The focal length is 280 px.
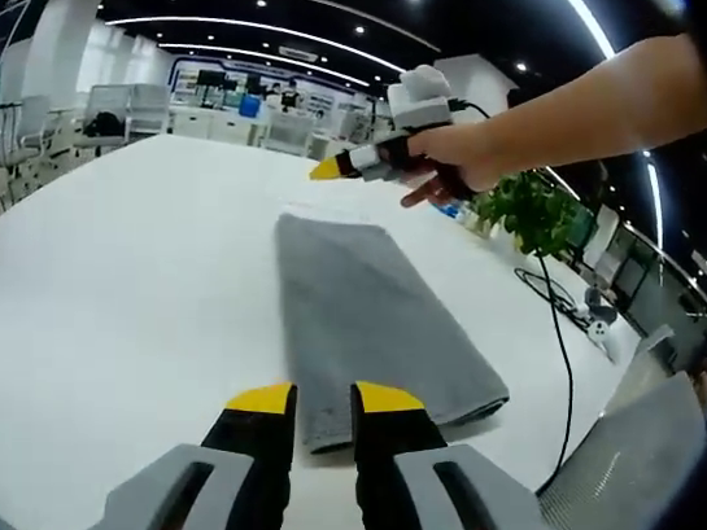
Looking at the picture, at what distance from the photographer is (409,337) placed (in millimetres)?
288

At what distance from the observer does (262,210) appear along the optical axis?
0.45 metres

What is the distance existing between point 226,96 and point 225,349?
19.763 feet

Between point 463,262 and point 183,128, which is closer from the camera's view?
point 463,262

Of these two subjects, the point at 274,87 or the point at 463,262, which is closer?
the point at 463,262

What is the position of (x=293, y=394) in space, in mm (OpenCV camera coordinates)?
(-23, 51, 99)

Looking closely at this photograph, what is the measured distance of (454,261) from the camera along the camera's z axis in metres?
0.58

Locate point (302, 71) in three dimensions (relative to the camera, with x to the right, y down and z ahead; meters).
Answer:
(-1.075, -4.393, 5.083)

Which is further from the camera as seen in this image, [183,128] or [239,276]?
[183,128]

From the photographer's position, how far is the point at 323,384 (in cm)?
19.9

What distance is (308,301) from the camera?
0.941ft

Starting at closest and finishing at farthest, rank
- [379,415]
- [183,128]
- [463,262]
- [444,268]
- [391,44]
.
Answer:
1. [379,415]
2. [444,268]
3. [463,262]
4. [183,128]
5. [391,44]

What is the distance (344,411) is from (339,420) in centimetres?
1.1

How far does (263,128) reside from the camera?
94.82 inches

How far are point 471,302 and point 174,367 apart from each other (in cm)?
42.1

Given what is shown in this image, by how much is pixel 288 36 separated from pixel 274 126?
146.16 inches

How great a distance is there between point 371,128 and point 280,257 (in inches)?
142.33

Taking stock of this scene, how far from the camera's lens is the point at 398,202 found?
90.1 centimetres

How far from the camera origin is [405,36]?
311.9cm

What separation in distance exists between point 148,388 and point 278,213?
37.5cm

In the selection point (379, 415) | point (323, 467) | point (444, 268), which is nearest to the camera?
point (379, 415)

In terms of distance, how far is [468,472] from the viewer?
0.05 meters

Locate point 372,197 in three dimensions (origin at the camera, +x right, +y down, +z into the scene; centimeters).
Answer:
(6.0, -20.5, 82.5)
